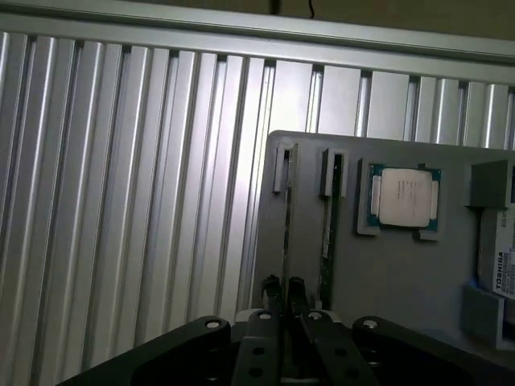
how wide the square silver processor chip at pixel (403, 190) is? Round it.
5 cm
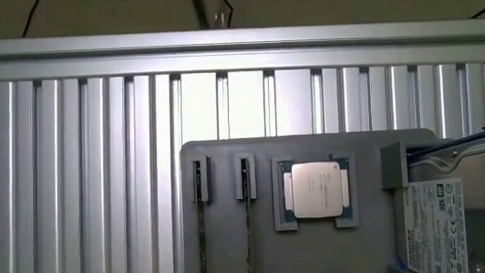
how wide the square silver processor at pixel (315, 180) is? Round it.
4 cm
